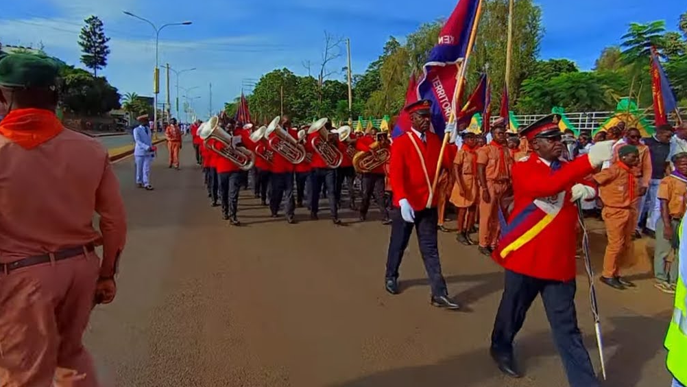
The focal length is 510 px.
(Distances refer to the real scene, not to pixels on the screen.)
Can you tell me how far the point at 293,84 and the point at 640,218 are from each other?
3344 centimetres

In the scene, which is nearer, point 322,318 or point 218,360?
point 218,360

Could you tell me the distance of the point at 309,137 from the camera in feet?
30.0

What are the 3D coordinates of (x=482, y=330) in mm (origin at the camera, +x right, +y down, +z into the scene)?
(1152, 1131, 4296)

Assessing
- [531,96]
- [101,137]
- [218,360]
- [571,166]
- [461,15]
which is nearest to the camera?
[571,166]

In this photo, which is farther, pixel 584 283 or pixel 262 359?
pixel 584 283

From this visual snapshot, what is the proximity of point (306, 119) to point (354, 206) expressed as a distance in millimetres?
26912

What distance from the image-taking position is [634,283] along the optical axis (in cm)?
586

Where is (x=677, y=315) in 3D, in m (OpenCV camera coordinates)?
(0.95, 0.35, 1.46)

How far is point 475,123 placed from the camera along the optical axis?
51.3 ft

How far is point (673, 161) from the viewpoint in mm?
5909

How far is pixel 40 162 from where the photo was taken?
2045mm

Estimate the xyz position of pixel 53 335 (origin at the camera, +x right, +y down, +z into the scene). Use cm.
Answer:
(-117, 57, 211)

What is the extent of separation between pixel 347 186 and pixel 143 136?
16.1ft

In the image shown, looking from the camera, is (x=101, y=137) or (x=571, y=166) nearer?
(x=571, y=166)

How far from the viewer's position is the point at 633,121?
11005 millimetres

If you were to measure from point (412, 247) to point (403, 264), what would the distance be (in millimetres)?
1040

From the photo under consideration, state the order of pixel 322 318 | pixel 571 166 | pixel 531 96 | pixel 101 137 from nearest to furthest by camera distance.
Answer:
1. pixel 571 166
2. pixel 322 318
3. pixel 531 96
4. pixel 101 137

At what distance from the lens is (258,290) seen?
5173 mm

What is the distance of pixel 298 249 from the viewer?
6901 mm

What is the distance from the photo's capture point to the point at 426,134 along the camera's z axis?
4984 mm

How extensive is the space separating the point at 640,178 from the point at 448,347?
363 cm

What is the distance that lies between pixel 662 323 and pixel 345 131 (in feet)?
23.0
